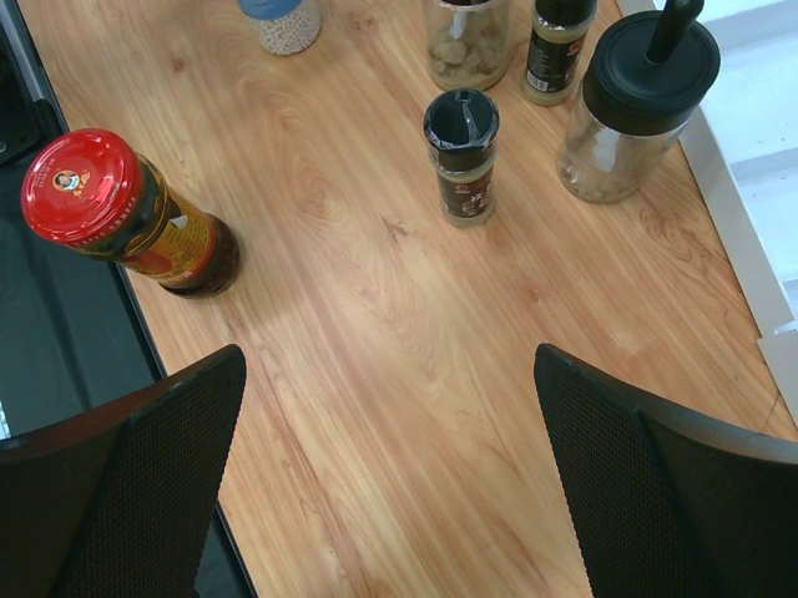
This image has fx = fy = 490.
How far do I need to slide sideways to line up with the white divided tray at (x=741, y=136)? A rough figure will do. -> 25 cm right, approximately.
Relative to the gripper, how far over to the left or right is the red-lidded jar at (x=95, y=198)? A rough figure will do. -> 15 cm left or so.
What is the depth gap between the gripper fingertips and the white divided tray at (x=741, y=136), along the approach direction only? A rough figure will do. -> 22 cm more.
